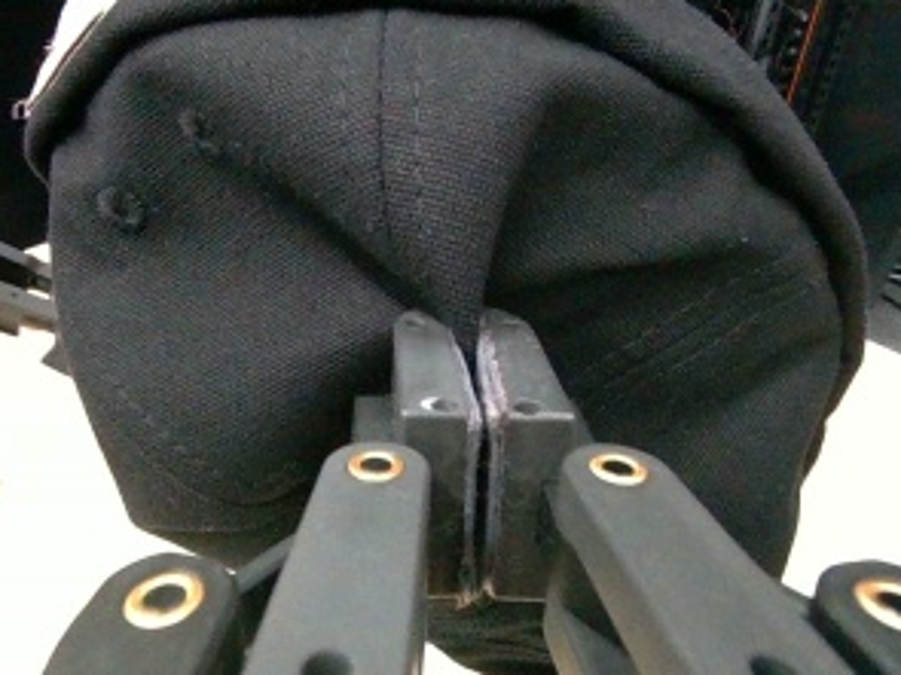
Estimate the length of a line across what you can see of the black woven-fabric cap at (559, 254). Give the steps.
True size ≈ 14.2 cm
Opposite edges: (54, 246), (860, 259)
Size in the image = sqrt((860 - 54)^2 + (259 - 246)^2) = 806 px
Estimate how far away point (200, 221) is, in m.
0.102
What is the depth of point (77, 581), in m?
0.349
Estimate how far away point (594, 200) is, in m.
0.102
